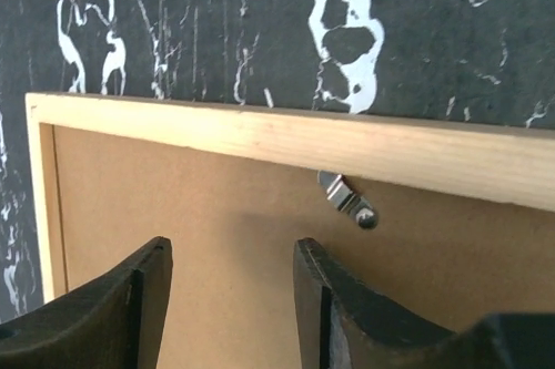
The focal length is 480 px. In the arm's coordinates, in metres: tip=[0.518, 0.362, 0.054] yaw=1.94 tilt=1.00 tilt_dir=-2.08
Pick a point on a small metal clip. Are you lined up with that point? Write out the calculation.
Small metal clip: pixel (346, 201)
Going straight down, the gripper lands at: (274, 236)
Offset right in the image ≈ 0.030 m
Offset up in the image ≈ 0.015 m
Image right, in the arm's axes = (cos(yaw), sin(yaw)) = (cos(1.94), sin(1.94)) = (-0.361, 0.933)
Image up, in the arm's axes = (-sin(yaw), cos(yaw)) = (-0.933, -0.361)
Move = offset right · image right + offset up · image up = 0.030 · (-0.361, 0.933) + 0.015 · (-0.933, -0.361) = (-0.025, 0.023) m
New position = tip + move = (0.518, 0.362) + (-0.025, 0.023) = (0.493, 0.385) m
Distance to move = √((-0.025)² + 0.023²) = 0.034 m
Lined up (within 0.02 m)? 0.034 ≥ 0.02, so no
